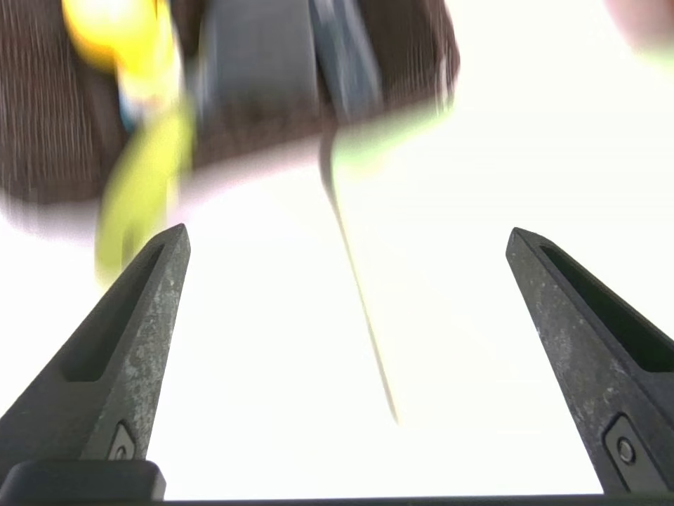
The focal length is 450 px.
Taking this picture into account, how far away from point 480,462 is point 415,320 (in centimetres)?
11.8

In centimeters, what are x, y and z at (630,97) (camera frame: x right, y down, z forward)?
(24.4, -12.9, 38.6)

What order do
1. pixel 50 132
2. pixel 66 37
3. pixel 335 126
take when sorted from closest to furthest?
pixel 335 126 < pixel 50 132 < pixel 66 37

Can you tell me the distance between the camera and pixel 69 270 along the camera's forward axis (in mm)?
352

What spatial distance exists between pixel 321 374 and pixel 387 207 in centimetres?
14.2

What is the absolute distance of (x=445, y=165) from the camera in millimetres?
373

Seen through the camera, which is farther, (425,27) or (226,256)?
(226,256)

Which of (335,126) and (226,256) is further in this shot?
(226,256)

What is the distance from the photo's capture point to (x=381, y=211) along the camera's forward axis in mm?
366

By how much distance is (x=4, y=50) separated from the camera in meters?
0.280

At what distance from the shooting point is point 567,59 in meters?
0.388

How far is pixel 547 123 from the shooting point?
1.248ft

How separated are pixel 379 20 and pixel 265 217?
0.175 meters

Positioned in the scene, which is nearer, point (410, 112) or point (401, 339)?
point (410, 112)

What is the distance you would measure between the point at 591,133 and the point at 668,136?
0.063 m

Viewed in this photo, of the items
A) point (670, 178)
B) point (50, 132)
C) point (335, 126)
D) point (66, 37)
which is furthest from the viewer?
point (670, 178)

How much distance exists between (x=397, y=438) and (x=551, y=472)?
0.121m

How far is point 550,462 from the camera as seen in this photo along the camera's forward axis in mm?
353

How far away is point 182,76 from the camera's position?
342mm

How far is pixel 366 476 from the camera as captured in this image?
1.134 ft

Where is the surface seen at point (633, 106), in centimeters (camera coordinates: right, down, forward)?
(24.6, -12.2, 38.5)

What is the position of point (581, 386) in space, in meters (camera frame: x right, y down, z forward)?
(0.049, 0.027, 0.093)

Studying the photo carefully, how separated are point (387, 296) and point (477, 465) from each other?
146 mm
